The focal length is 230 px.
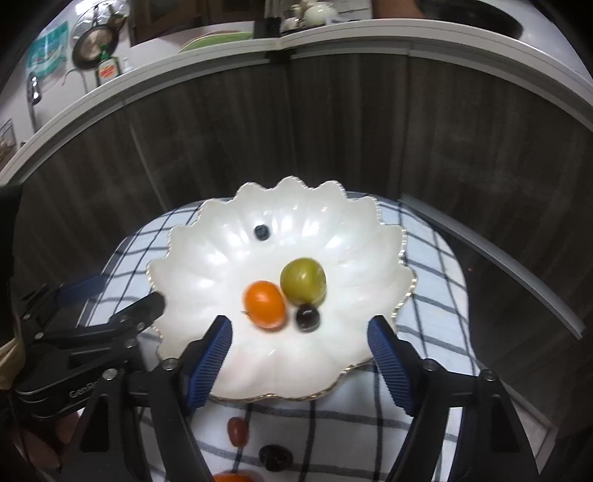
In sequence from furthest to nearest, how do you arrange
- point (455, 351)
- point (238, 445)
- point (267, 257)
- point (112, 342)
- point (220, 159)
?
point (220, 159)
point (267, 257)
point (455, 351)
point (238, 445)
point (112, 342)

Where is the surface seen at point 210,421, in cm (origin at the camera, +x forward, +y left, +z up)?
(16.6, 8.6, -16.1)

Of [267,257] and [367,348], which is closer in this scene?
[367,348]

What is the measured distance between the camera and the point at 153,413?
0.158 ft

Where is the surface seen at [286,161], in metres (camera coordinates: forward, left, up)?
(0.705, 0.043, 0.309)

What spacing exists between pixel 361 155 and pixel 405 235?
0.368 metres

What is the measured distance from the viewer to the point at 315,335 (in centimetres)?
21.9

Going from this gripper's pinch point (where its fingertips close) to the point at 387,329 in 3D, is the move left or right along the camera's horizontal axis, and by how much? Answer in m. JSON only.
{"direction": "right", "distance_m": 0.041}

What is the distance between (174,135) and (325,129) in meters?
0.391

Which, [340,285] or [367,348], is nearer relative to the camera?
[367,348]

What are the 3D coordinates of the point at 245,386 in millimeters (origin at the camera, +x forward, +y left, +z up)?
(163, 45, -108)

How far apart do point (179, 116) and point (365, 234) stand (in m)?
0.505

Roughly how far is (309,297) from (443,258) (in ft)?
0.654

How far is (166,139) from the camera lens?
433 millimetres

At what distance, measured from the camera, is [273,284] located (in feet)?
0.726

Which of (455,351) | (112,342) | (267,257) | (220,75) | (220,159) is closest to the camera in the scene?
(112,342)

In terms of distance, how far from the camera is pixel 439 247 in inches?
11.30

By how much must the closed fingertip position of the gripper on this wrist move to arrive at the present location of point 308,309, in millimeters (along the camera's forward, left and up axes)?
(85, -7, -15)

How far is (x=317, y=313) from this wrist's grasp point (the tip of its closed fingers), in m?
0.090

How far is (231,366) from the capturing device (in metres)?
0.194

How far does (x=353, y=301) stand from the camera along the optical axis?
0.785ft

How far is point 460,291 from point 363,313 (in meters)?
0.140

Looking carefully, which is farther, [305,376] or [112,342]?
[305,376]

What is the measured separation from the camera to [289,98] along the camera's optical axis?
0.569m

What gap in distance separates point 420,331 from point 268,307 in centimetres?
15.8

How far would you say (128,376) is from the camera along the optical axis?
0.063 meters

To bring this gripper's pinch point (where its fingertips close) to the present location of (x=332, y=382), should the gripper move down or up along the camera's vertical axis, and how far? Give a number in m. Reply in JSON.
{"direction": "down", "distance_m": 0.048}
